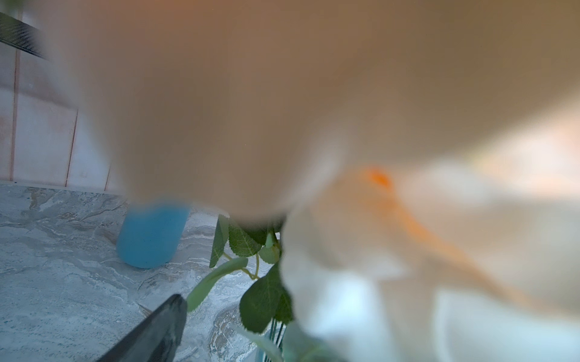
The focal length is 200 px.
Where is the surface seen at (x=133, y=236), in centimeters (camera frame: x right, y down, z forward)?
(-24.9, 7.6, 33.4)

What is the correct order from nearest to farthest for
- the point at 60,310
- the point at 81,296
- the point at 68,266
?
the point at 60,310 < the point at 81,296 < the point at 68,266

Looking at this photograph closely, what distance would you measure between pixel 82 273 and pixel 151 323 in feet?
1.19

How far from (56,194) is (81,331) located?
0.887 feet

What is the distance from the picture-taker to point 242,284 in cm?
44.8

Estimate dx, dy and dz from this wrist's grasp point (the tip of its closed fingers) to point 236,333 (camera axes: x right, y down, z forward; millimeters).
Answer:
(-84, 193, 267)

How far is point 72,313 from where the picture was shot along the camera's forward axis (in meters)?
0.27

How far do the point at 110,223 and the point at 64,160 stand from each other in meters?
0.16

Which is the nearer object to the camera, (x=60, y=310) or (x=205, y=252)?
(x=60, y=310)

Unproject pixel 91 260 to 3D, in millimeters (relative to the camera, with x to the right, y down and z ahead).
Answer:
(-317, 112, 332)

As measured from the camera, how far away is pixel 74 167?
429mm

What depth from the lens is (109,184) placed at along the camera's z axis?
0.48 metres

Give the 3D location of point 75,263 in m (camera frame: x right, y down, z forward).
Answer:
(-0.329, 0.112, 0.318)

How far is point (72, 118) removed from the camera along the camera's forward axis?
0.39 meters

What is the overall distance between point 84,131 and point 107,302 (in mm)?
317

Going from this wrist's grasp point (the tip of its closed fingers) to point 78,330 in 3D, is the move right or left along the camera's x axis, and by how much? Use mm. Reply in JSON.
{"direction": "left", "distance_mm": 266}

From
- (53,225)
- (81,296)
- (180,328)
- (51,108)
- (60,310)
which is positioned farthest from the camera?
(51,108)

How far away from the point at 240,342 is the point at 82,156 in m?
0.47

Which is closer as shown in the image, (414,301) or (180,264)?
(414,301)

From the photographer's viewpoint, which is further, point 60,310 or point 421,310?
point 60,310

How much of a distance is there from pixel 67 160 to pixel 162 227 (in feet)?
0.92

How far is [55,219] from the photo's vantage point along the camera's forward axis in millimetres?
354

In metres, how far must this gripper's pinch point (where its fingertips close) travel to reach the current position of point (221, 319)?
0.34

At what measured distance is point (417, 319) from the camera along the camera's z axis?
0.197ft

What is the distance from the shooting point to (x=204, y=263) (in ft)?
1.45

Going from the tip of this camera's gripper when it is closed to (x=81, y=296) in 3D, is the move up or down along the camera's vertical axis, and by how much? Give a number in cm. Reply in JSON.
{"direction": "down", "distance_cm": 9.6}

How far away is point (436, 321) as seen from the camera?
55mm
